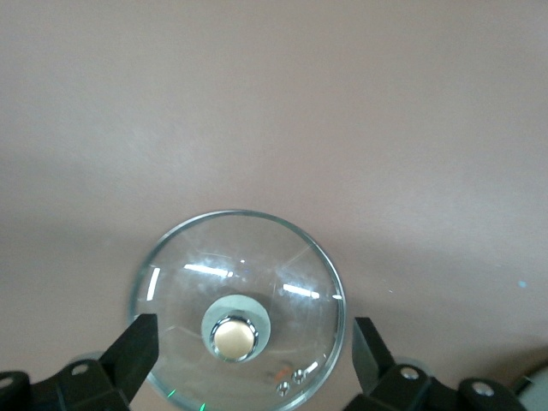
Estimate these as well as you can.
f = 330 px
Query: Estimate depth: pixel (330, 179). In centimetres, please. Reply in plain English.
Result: From where the picture was taken, pixel (330, 179) is about 37.2 cm away.
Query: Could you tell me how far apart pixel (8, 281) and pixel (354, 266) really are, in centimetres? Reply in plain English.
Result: Going straight from pixel (8, 281) to pixel (354, 266) covers 38.1 cm.
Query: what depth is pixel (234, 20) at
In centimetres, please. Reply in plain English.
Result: The distance between the lens and pixel (234, 20) is 36.3 cm.
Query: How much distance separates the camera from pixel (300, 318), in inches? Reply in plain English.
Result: The z-distance from the camera to pixel (300, 318) is 14.7 in.
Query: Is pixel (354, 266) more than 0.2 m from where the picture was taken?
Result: Yes
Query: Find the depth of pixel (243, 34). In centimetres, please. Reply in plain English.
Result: The camera sees pixel (243, 34) at a depth of 36.4 cm.
